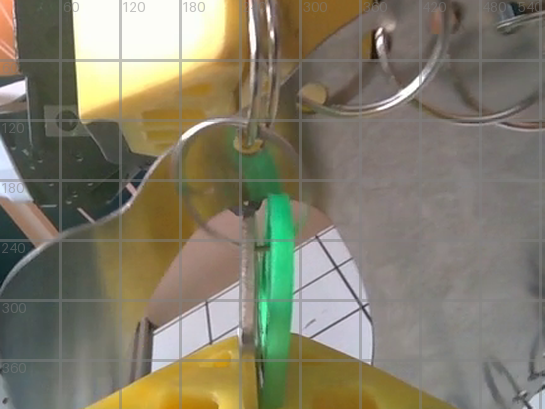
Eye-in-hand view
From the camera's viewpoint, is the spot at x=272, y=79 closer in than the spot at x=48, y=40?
Yes.
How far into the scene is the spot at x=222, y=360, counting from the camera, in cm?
8.2 centimetres.
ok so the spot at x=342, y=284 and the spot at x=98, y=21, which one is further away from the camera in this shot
The spot at x=342, y=284.
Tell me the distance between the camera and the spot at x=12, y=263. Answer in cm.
76.8 centimetres.
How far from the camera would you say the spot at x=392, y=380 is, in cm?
7.5 centimetres.
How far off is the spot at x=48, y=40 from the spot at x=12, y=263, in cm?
74.2 centimetres.
